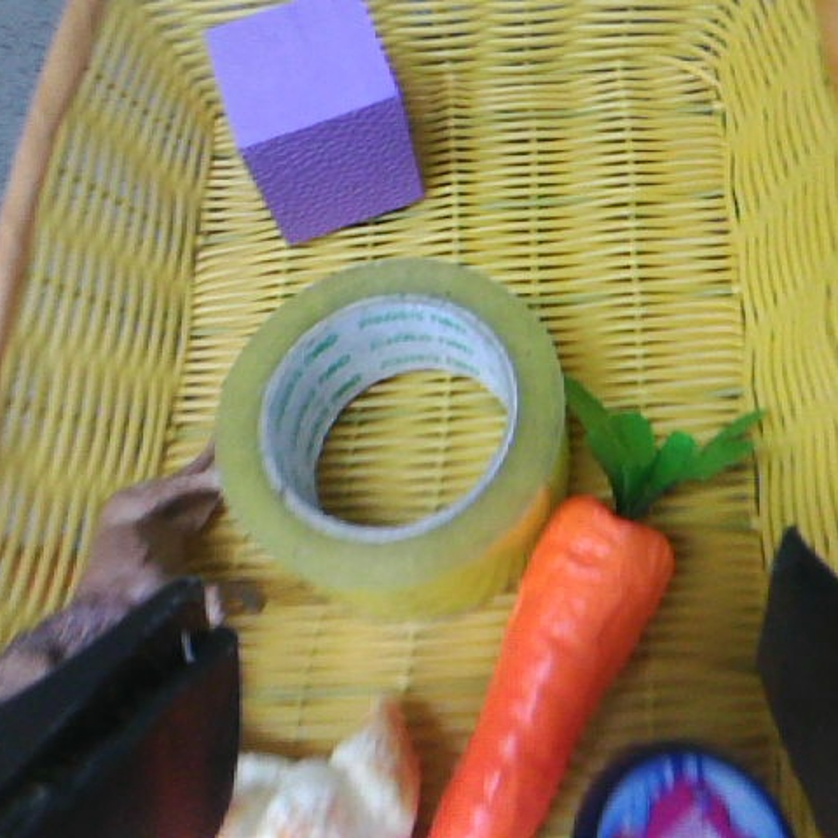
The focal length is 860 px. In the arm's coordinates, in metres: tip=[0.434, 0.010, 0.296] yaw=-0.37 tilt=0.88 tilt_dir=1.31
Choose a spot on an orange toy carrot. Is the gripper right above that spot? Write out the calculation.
Orange toy carrot: pixel (559, 648)
Going straight down, the gripper lands at: (565, 763)
Error right in the image ~ 0.001 m
Error up in the image ~ 0.028 m
Image right, in the arm's axes = (cos(yaw), sin(yaw)) = (cos(-0.37), sin(-0.37)) = (0.932, -0.362)
Image up, in the arm's axes = (-sin(yaw), cos(yaw)) = (0.362, 0.932)
Move = error right * image right + error up * image up = 0.001 * (0.932, -0.362) + 0.028 * (0.362, 0.932) = (0.011, 0.026) m
New position = tip + move = (0.434, 0.010) + (0.011, 0.026) = (0.445, 0.036) m
Length of the move = sqrt(0.011**2 + 0.026**2) = 0.028 m
Lined up (within 0.02 m)? 0.028 >= 0.02, so no
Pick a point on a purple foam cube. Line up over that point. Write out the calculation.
Purple foam cube: pixel (315, 119)
Going straight down, the gripper lands at: (565, 763)
Error right in the image ~ -0.071 m
Error up in the image ~ 0.204 m
Image right, in the arm's axes = (cos(yaw), sin(yaw)) = (cos(-0.37), sin(-0.37)) = (0.932, -0.362)
Image up, in the arm's axes = (-sin(yaw), cos(yaw)) = (0.362, 0.932)
Move = error right * image right + error up * image up = -0.071 * (0.932, -0.362) + 0.204 * (0.362, 0.932) = (0.008, 0.216) m
New position = tip + move = (0.434, 0.010) + (0.008, 0.216) = (0.442, 0.226) m
Length of the move = sqrt(0.008**2 + 0.216**2) = 0.216 m
Lined up before moving (within 0.02 m)? 0.216 >= 0.02, so no
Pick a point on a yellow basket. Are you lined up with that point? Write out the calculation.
Yellow basket: pixel (803, 297)
Going straight down, the gripper lands at: (565, 763)
Error right in the image ~ 0.088 m
Error up in the image ~ 0.136 m
Image right, in the arm's axes = (cos(yaw), sin(yaw)) = (cos(-0.37), sin(-0.37)) = (0.932, -0.362)
Image up, in the arm's axes = (-sin(yaw), cos(yaw)) = (0.362, 0.932)
Move = error right * image right + error up * image up = 0.088 * (0.932, -0.362) + 0.136 * (0.362, 0.932) = (0.131, 0.095) m
New position = tip + move = (0.434, 0.010) + (0.131, 0.095) = (0.565, 0.105) m
Length of the move = sqrt(0.131**2 + 0.095**2) = 0.162 m
Lined up (within 0.02 m)? 0.162 >= 0.02, so no
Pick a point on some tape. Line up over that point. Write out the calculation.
Tape: pixel (390, 428)
Going straight down, the gripper lands at: (565, 763)
Error right in the image ~ -0.060 m
Error up in the image ~ 0.122 m
Image right, in the arm's axes = (cos(yaw), sin(yaw)) = (cos(-0.37), sin(-0.37)) = (0.932, -0.362)
Image up, in the arm's axes = (-sin(yaw), cos(yaw)) = (0.362, 0.932)
Move = error right * image right + error up * image up = -0.060 * (0.932, -0.362) + 0.122 * (0.362, 0.932) = (-0.012, 0.135) m
New position = tip + move = (0.434, 0.010) + (-0.012, 0.135) = (0.422, 0.145) m
Length of the move = sqrt((-0.012)**2 + 0.135**2) = 0.136 m
Lined up before moving (within 0.02 m)? 0.136 >= 0.02, so no
